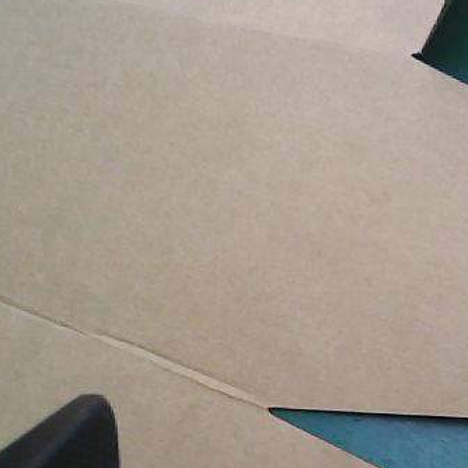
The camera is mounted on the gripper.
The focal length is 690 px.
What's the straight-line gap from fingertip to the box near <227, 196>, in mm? 234
